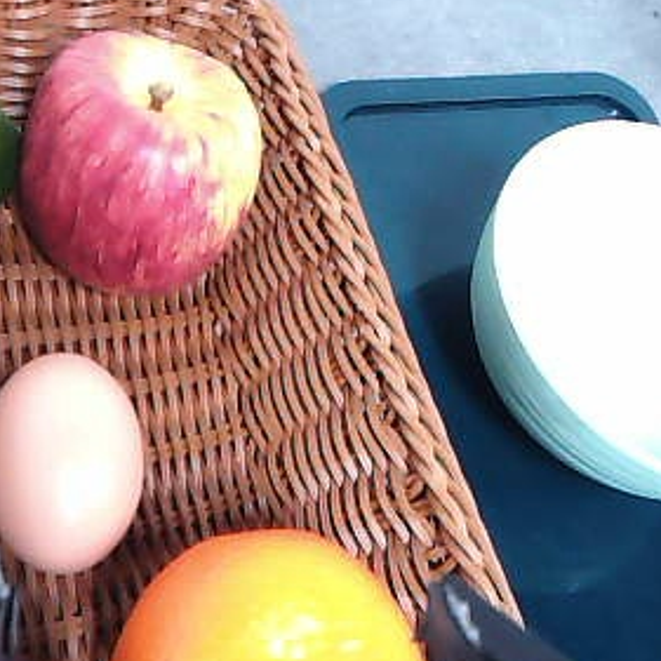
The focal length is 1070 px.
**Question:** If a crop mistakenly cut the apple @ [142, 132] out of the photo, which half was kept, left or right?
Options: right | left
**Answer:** right

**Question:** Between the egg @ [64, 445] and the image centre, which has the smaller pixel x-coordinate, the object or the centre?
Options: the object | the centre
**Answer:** the object

